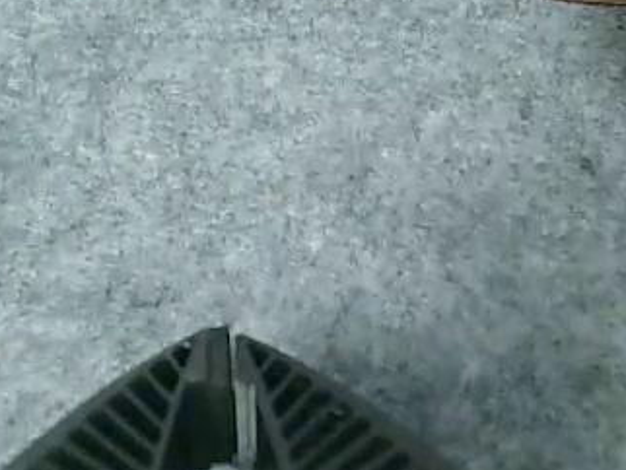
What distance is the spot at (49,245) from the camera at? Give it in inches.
approx. 7.2 inches

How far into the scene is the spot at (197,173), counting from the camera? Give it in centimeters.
approx. 19.3 centimeters

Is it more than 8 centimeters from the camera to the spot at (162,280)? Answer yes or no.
yes

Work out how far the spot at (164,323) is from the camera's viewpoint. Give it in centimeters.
approx. 17.9 centimeters

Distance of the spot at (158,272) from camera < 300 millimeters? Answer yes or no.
yes

